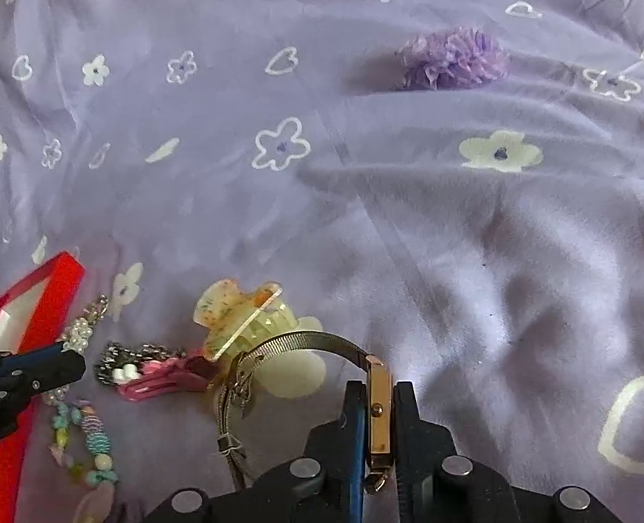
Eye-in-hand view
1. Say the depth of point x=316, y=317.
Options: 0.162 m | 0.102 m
0.162 m
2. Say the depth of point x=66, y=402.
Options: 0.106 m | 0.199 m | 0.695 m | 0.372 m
0.199 m
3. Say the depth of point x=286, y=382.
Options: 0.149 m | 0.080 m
0.149 m
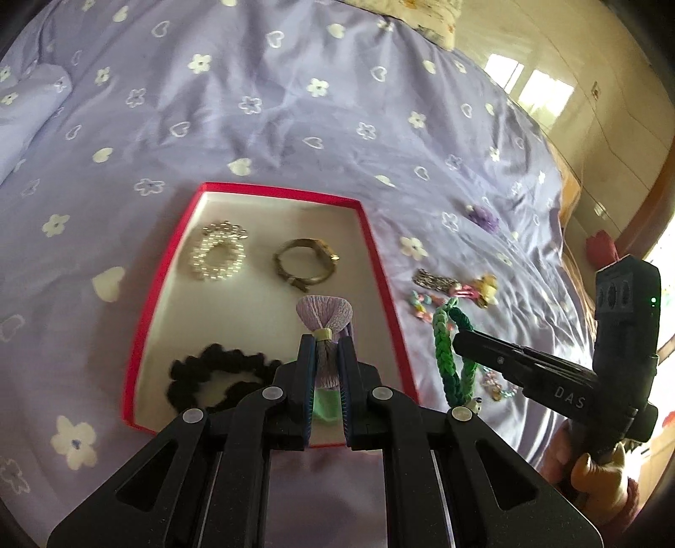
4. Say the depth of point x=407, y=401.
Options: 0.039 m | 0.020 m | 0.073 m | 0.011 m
0.073 m
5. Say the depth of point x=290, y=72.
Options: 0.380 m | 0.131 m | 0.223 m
0.380 m
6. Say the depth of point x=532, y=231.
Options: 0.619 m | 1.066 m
0.619 m
